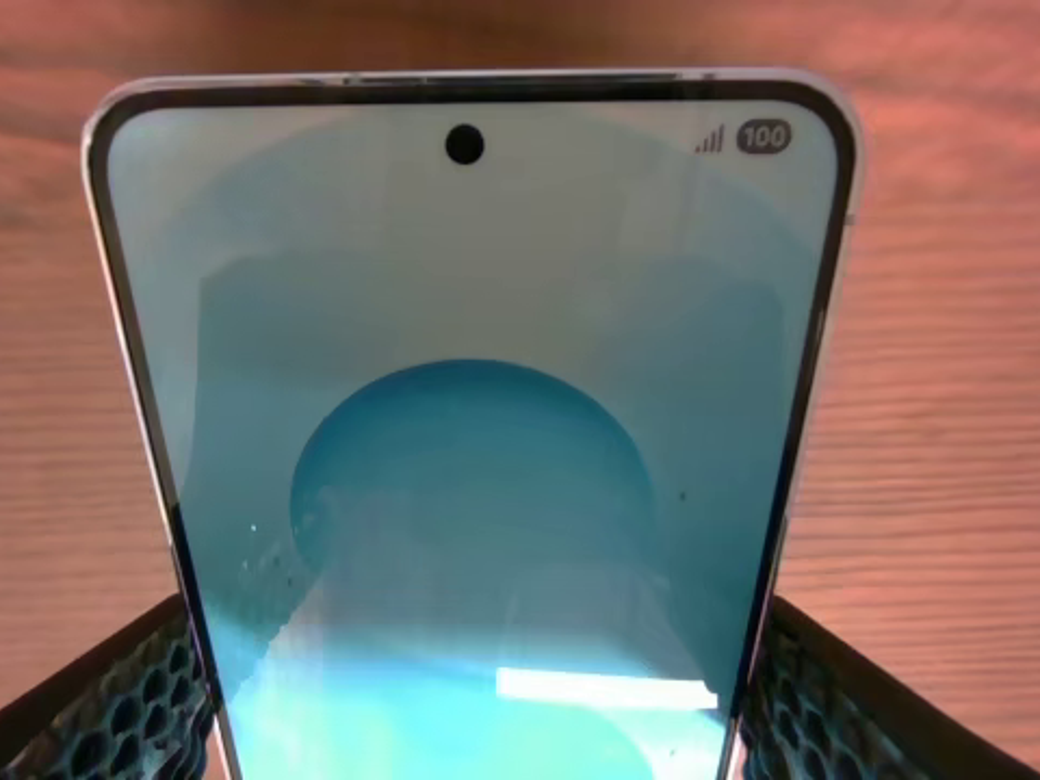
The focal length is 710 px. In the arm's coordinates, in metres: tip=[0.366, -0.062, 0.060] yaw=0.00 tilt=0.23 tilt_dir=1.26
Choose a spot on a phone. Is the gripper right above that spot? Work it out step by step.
Phone: pixel (473, 278)
Where the gripper would land: (459, 640)
Gap right in the image: about 0.001 m
Gap up in the image: about 0.049 m
Image right, in the arm's axes = (cos(yaw), sin(yaw)) = (cos(0.00), sin(0.00)) = (1.000, 0.000)
Image up, in the arm's axes = (-sin(yaw), cos(yaw)) = (0.000, 1.000)
Move = gap right * image right + gap up * image up = 0.001 * (1.000, 0.000) + 0.049 * (0.000, 1.000) = (0.001, 0.049) m
Target = tip + move = (0.366, -0.062) + (0.001, 0.049) = (0.367, -0.013) m
Distance to move = sqrt(0.001^2 + 0.049^2) = 0.049 m
Lined up (within 0.02 m)? 0.049 >= 0.02, so no
